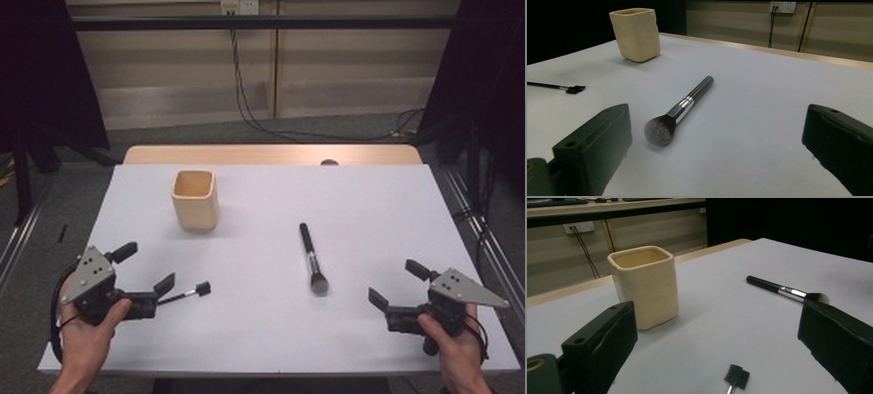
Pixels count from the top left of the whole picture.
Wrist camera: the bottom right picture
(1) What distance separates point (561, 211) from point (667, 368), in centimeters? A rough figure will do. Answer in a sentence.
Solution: Point (561, 211) and point (667, 368) sit about 130 centimeters from each other.
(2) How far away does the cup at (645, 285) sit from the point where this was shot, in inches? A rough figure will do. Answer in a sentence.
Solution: Relative to the camera, the cup at (645, 285) sits at a depth of 9 inches.
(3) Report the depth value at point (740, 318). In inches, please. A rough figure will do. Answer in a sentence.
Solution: The estimated depth of point (740, 318) from the camera is 12 inches.
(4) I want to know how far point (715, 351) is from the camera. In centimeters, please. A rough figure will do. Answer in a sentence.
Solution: The range from the camera to point (715, 351) is 25 centimeters.
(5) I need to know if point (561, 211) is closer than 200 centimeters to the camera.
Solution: Yes
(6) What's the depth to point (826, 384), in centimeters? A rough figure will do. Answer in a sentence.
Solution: Along the camera's viewing axis, point (826, 384) is 20 centimeters out.
